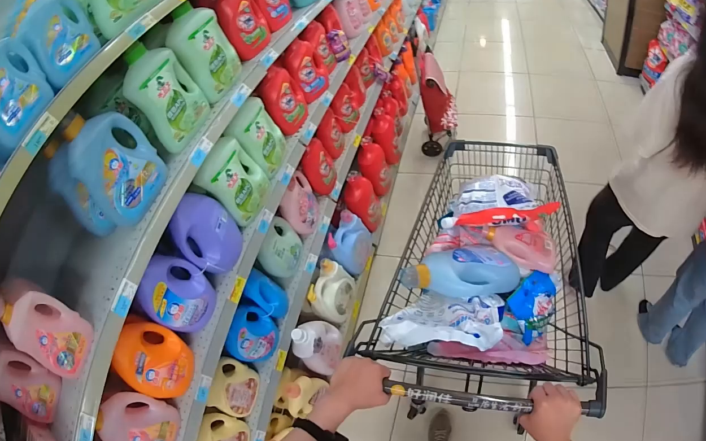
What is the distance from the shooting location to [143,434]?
2.018 ft

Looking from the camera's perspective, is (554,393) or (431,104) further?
(431,104)

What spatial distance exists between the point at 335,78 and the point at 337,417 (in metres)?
1.325

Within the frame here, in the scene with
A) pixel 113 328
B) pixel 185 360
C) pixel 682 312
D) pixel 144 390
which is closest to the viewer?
pixel 113 328

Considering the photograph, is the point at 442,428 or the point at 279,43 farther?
the point at 442,428

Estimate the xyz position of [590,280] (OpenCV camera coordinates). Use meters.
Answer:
(1.047, 0.268, 1.268)

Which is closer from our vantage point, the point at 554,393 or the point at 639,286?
the point at 554,393

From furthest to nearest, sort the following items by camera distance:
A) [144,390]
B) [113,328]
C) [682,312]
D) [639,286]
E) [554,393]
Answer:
1. [639,286]
2. [682,312]
3. [144,390]
4. [113,328]
5. [554,393]

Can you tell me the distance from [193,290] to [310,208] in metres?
0.647

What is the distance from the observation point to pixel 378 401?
0.545m

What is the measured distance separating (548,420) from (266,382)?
96.1 centimetres

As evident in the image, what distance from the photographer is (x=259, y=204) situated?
1056 mm

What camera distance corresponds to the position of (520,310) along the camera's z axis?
0.837m

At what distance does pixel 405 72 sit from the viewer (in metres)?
2.233

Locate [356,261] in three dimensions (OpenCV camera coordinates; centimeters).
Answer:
(1.7, 18.9, 161.7)

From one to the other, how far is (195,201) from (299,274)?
0.555 meters

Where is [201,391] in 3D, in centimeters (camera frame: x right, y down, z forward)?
(-42.4, 45.4, 79.5)

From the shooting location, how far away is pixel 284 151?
1176 mm

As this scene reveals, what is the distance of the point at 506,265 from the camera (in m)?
0.841

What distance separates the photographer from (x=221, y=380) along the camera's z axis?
3.065ft

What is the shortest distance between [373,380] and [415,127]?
2.088 m

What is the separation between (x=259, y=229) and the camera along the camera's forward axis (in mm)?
1055

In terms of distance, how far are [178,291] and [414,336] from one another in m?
0.592
